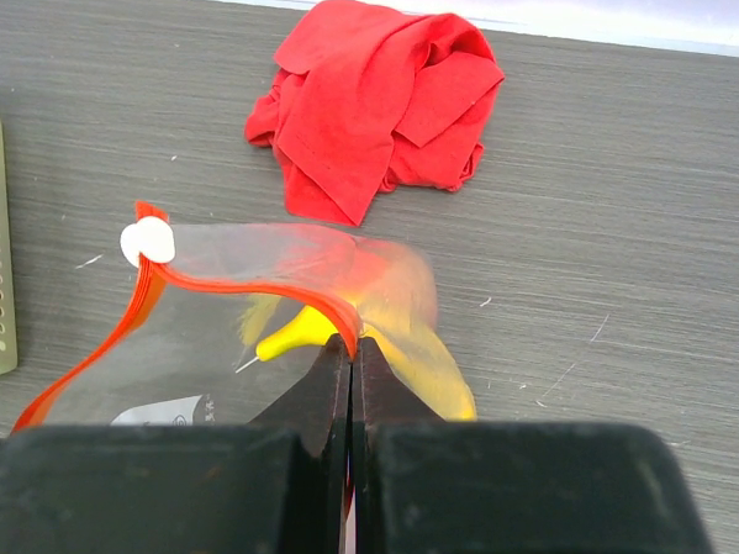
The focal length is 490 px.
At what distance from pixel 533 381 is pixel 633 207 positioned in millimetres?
188

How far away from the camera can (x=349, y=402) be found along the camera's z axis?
9.7 centimetres

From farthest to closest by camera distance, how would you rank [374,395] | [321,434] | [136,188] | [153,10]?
1. [153,10]
2. [136,188]
3. [374,395]
4. [321,434]

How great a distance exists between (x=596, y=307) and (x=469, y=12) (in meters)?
0.353

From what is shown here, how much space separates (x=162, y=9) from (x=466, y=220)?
1.371ft

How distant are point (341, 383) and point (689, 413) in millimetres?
368

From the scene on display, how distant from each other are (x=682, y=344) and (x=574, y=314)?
86mm

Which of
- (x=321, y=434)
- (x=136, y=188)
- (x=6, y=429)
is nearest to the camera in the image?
(x=321, y=434)

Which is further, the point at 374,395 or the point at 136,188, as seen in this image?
the point at 136,188

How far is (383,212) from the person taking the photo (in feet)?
1.418

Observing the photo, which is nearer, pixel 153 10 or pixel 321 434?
pixel 321 434

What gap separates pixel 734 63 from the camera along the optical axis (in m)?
0.498

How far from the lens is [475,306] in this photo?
15.68 inches

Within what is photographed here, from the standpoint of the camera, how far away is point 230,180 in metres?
0.448

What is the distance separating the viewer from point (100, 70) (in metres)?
0.503

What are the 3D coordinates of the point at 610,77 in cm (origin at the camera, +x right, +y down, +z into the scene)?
(24.2, -20.1, 49.2)

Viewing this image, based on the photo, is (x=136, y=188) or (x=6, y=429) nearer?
(x=6, y=429)

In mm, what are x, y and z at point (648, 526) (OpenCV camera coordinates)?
(18, 16, 30)

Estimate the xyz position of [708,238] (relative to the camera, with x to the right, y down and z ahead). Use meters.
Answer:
(0.293, -0.033, 0.421)

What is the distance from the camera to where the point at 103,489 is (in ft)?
0.103

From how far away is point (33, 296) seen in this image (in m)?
0.403

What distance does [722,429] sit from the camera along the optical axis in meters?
0.359

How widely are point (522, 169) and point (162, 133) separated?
34.6 cm
